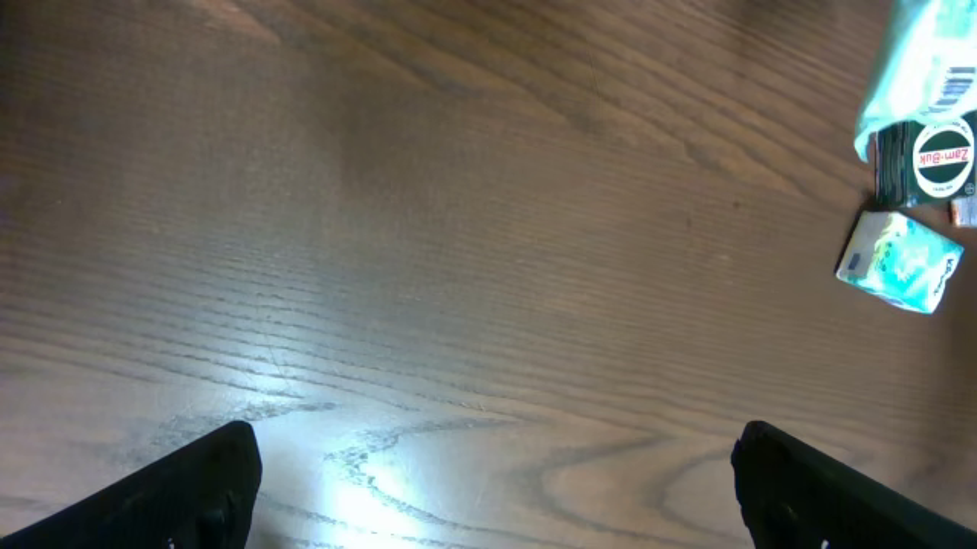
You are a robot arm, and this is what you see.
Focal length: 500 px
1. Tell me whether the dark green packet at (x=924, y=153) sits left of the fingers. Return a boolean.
False
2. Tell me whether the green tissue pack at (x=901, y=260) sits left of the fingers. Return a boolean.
False
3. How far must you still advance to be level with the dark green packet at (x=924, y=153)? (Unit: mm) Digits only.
274
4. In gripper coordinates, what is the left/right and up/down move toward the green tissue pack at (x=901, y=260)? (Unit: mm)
291 right, then 71 down
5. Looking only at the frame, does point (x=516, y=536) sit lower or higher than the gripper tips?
Lower
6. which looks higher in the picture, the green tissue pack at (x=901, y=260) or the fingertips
The green tissue pack at (x=901, y=260)
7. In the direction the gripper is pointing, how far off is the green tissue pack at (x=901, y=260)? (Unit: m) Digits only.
0.248
